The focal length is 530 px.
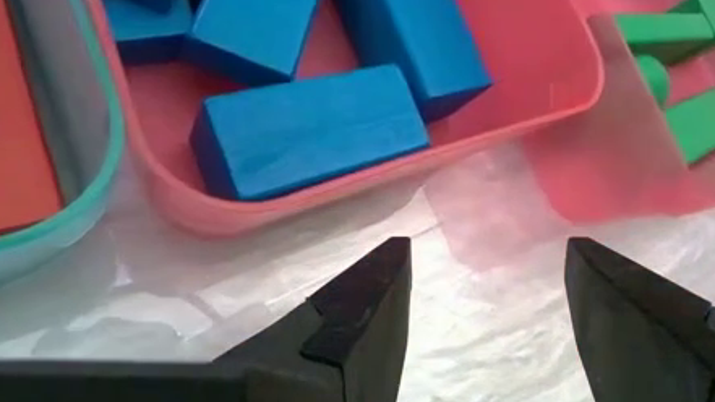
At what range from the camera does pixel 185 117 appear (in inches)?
6.54

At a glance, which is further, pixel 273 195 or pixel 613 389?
pixel 273 195

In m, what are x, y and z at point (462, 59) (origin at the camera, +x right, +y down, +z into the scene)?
(0.036, -0.048, 0.173)

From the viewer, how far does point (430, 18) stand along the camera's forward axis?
0.566ft

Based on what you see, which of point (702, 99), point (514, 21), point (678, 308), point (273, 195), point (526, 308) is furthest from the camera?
point (702, 99)

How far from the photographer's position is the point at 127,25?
0.15m

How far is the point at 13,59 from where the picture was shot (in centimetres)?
13.7

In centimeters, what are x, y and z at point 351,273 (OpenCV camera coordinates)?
(-0.1, 1.2, 8.8)

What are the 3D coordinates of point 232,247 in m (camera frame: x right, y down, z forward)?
(-0.037, 0.014, 0.164)

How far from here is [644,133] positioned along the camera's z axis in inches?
6.14

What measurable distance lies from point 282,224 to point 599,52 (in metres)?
0.11

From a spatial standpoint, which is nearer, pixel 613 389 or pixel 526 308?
pixel 613 389

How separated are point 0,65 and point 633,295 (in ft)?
0.49

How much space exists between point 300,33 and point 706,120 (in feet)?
0.70

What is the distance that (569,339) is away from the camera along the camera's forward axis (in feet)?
0.66

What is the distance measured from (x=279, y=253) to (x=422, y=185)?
5.9 centimetres

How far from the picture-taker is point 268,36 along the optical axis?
5.90 inches

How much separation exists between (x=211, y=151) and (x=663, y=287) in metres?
0.11

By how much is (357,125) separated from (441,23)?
0.173 ft

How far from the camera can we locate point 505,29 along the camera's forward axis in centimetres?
17.0

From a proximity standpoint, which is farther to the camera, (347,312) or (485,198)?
(485,198)

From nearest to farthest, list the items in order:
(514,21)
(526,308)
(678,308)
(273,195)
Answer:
(678,308) < (273,195) < (514,21) < (526,308)

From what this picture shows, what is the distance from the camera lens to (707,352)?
0.06 meters
